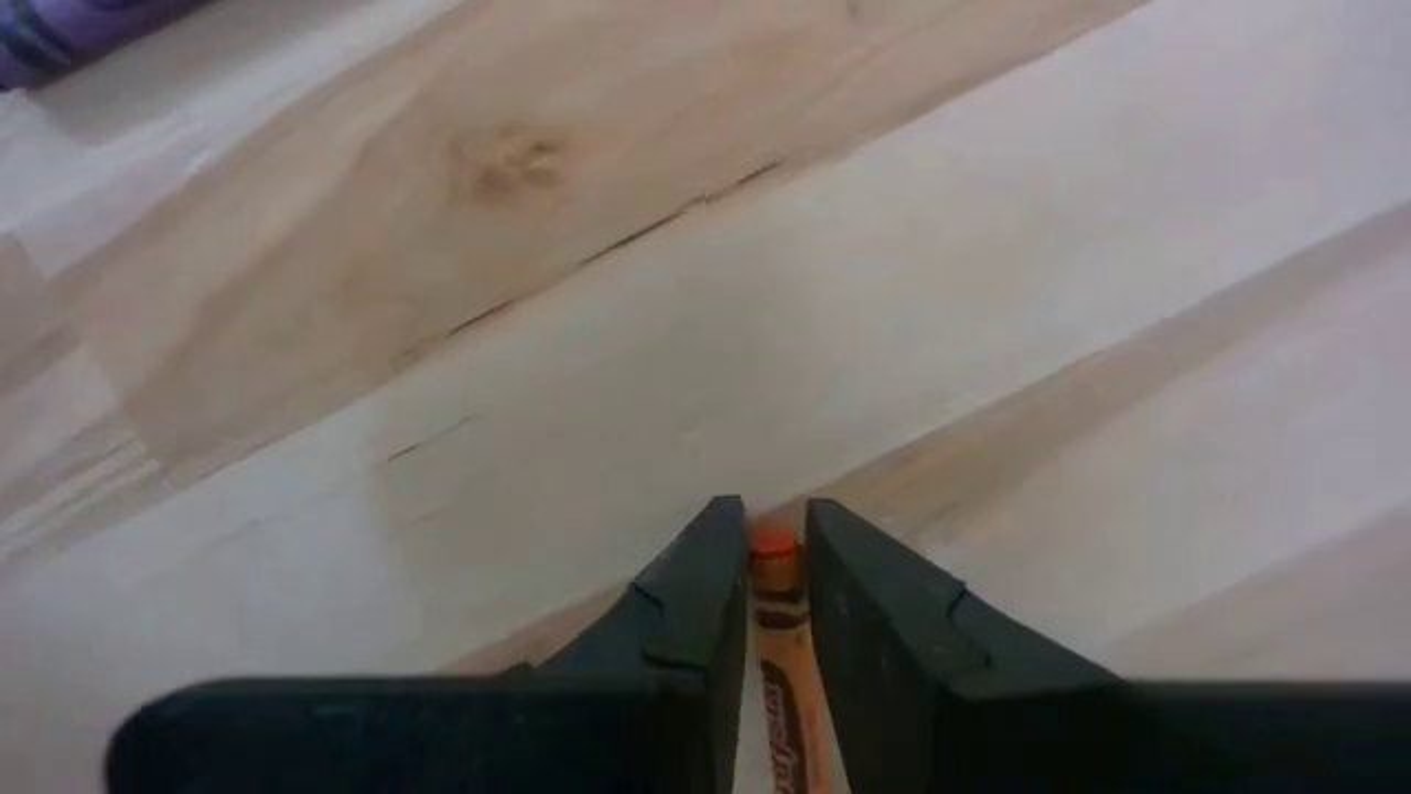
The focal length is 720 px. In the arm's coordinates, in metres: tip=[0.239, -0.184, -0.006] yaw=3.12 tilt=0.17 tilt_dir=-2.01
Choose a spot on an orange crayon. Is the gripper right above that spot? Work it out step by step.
Orange crayon: at (772, 578)
Going straight down, the gripper lands at: (777, 528)
Error right in the image ~ -0.001 m
Error up in the image ~ -0.006 m
Image right, in the arm's axes = (cos(yaw), sin(yaw)) = (cos(3.12), sin(3.12)) = (-1.000, 0.022)
Image up, in the arm's axes = (-sin(yaw), cos(yaw)) = (-0.022, -1.000)
Move = error right * image right + error up * image up = -0.001 * (-1.000, 0.022) + (-0.006) * (-0.022, -1.000) = (0.001, 0.006) m
New position = tip + move = (0.239, -0.184) + (0.001, 0.006) = (0.240, -0.178) m
Length of the move = sqrt(0.001**2 + 0.006**2) = 0.006 m
Lined up (within 0.02 m)? 0.006 < 0.02, so yes
